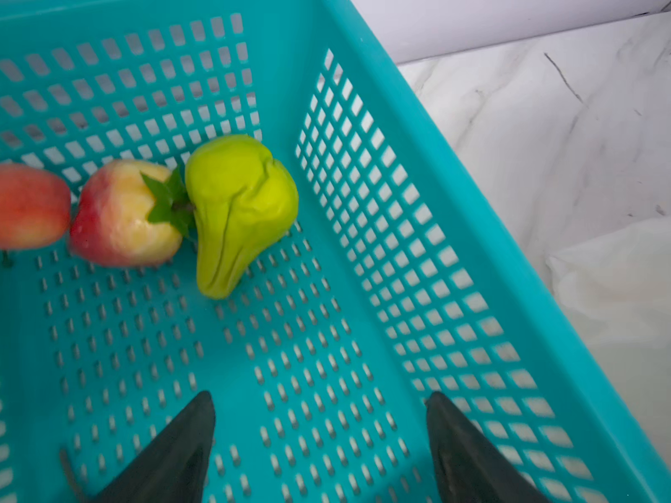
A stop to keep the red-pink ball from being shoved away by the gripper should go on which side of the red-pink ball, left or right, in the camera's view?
left
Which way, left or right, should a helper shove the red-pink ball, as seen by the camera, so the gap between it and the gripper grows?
left
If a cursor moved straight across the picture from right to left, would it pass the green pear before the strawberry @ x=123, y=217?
yes
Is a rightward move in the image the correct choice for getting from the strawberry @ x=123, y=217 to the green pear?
yes
